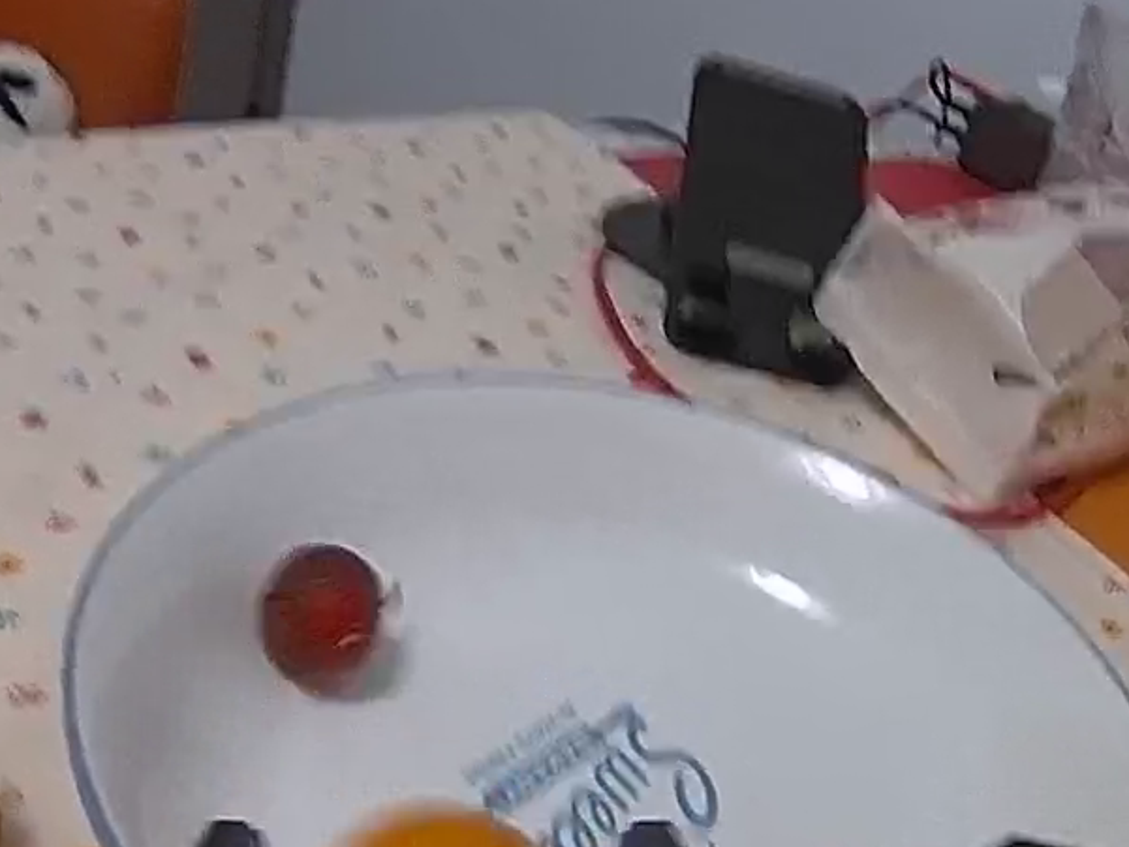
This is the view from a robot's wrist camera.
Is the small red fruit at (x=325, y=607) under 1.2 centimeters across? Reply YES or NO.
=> NO.
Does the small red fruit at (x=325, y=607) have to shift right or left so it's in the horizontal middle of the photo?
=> right
